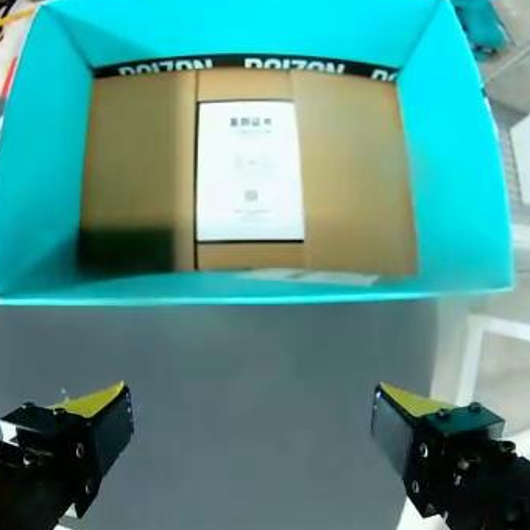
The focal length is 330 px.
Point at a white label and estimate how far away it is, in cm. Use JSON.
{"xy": [248, 175], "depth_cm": 34.4}
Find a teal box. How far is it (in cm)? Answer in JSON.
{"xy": [279, 11], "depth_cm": 24.3}
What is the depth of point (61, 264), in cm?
29.9
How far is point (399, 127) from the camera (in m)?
0.341
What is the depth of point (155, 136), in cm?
34.1
